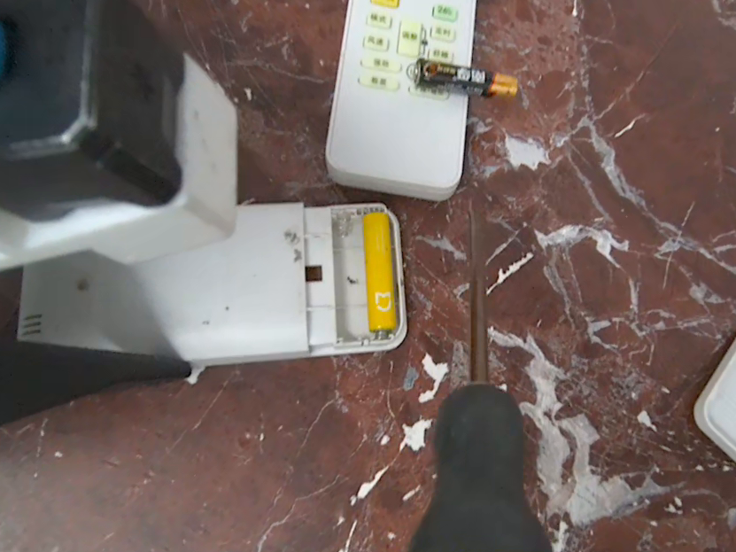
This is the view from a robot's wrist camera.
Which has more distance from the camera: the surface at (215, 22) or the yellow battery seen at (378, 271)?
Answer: surface at (215, 22)
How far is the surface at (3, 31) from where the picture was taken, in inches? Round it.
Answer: 4
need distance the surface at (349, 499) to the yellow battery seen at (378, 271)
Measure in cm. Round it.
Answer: 8
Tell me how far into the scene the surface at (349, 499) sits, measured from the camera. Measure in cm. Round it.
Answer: 22
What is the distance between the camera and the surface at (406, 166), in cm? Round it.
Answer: 24
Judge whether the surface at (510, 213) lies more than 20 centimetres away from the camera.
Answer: yes
